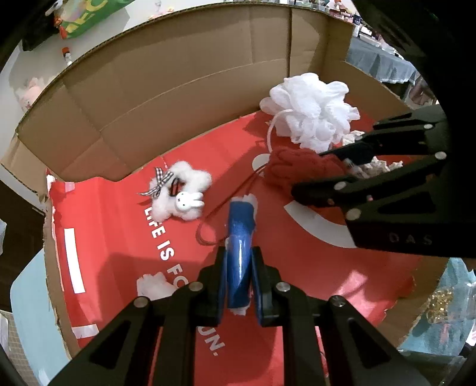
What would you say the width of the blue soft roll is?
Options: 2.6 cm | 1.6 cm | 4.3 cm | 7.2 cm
1.6 cm
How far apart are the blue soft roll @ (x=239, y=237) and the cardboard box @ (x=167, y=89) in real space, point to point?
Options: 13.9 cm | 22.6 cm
13.9 cm
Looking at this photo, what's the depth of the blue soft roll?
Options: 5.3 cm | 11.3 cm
11.3 cm
